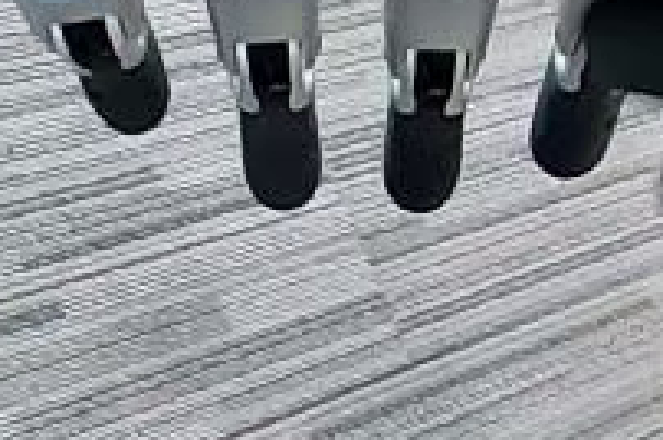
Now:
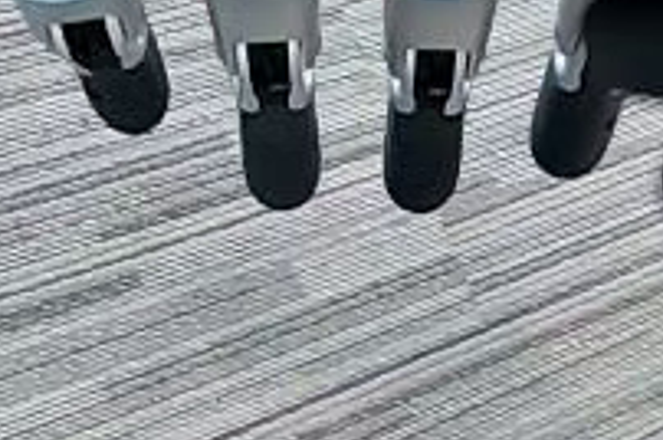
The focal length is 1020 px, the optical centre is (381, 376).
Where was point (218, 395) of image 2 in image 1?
[139, 428]
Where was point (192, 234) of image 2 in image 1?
[115, 266]
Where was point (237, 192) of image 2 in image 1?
[164, 224]
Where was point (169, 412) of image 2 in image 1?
out of view
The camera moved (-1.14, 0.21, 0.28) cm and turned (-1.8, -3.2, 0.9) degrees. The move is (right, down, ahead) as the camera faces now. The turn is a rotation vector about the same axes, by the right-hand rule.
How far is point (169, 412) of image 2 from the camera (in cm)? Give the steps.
Match in image 1: out of view, so can't triangulate
Depth ≈ 58.9 cm
